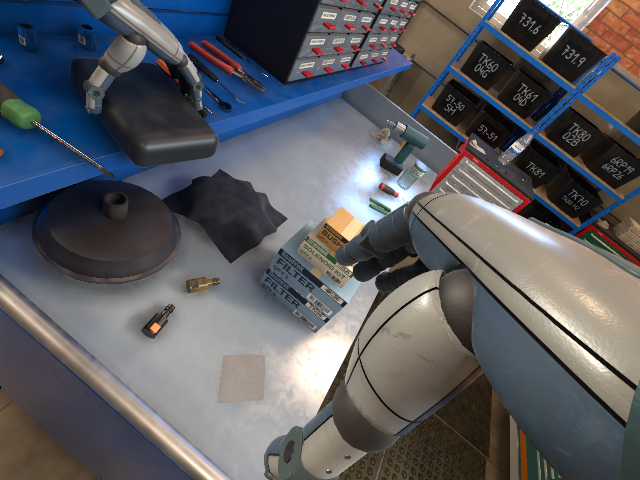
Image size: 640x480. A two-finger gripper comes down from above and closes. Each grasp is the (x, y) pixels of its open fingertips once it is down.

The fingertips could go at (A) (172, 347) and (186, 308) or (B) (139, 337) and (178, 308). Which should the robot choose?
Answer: B

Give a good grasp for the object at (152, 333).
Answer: [[150, 314], [171, 328]]

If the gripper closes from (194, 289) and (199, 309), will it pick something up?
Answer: No

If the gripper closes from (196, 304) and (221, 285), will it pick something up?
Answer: No

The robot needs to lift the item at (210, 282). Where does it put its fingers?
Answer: [[198, 275], [202, 299]]

